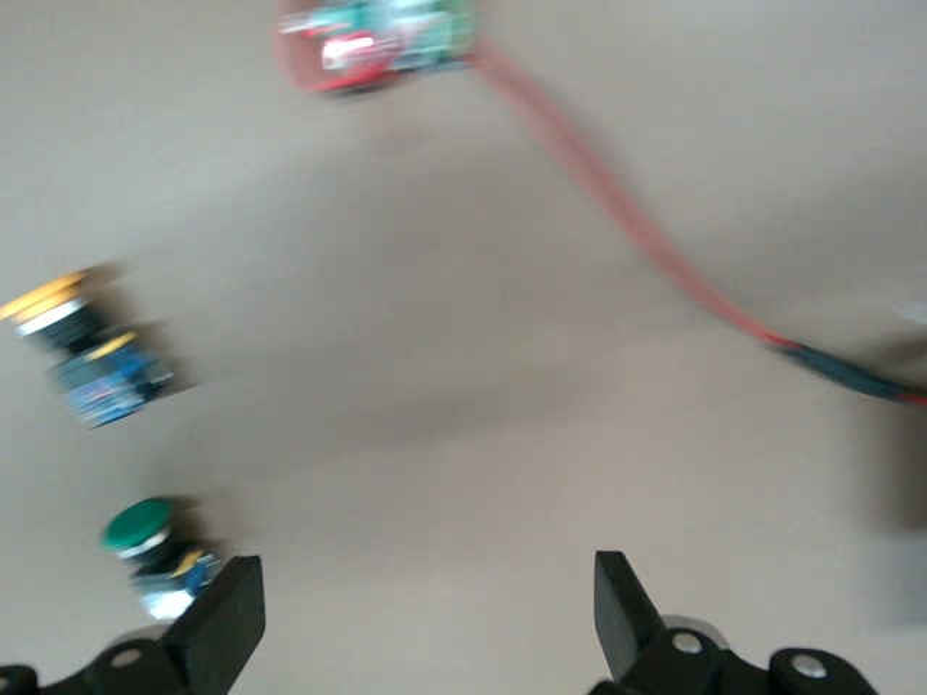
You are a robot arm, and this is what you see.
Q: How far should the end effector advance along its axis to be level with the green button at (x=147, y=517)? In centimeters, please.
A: 18.6cm
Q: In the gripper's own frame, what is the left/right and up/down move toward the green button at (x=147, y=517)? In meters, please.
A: Left by 0.195m, down by 0.059m
